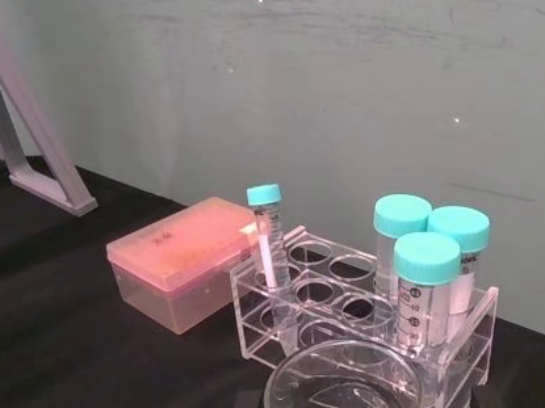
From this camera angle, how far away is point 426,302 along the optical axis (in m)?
0.26

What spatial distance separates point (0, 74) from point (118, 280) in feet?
0.89

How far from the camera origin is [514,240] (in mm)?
658

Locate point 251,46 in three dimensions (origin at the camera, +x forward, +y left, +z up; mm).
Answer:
(840, 32, 251)

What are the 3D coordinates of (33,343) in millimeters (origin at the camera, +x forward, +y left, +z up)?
(427, 188, -111)

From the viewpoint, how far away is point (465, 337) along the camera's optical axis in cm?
27.4

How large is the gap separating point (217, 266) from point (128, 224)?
20.6 centimetres

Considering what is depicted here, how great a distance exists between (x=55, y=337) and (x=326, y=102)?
50.7 centimetres

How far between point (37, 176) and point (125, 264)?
338 mm

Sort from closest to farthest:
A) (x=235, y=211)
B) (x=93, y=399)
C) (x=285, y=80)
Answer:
1. (x=93, y=399)
2. (x=235, y=211)
3. (x=285, y=80)

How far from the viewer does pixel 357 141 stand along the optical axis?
2.526 feet

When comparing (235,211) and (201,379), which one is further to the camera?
(235,211)

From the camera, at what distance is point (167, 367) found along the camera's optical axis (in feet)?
1.26

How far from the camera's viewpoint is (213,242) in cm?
43.2

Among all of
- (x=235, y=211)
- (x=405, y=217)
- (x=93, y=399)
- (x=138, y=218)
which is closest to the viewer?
(x=405, y=217)

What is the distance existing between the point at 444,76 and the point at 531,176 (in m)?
0.17

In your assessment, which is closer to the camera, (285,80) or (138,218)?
(138,218)

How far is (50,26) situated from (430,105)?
937mm

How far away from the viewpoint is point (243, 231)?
44.3 centimetres

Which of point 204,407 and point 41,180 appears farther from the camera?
point 41,180

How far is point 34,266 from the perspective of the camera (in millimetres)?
528

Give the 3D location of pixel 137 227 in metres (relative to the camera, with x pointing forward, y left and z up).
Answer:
(0.582, 0.146, -0.026)

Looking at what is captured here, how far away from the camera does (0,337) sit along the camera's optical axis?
0.44m
